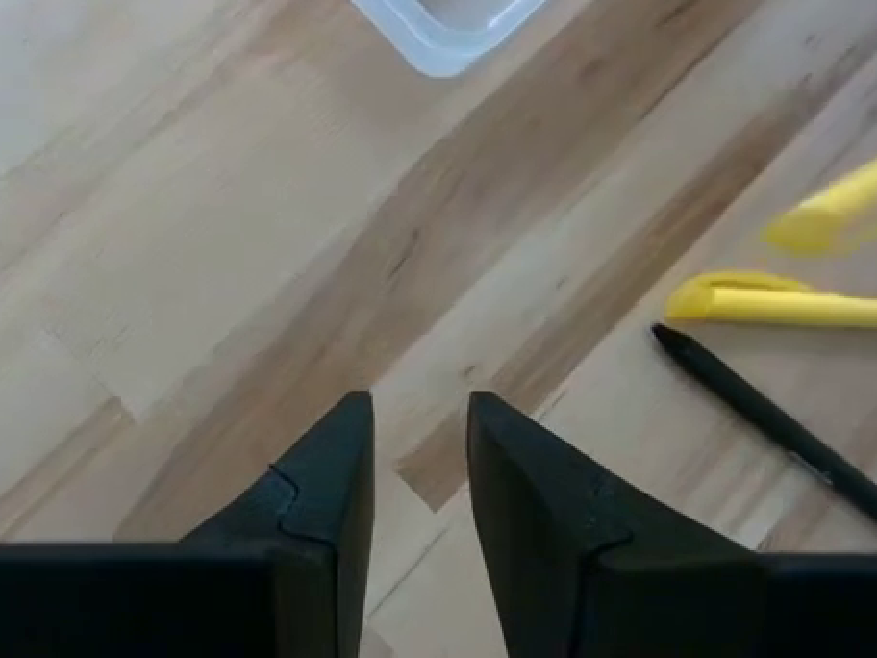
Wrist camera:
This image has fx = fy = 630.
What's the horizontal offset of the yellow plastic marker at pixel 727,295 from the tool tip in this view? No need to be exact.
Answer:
11cm right.
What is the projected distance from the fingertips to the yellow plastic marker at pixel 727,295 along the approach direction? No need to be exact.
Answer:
10cm.
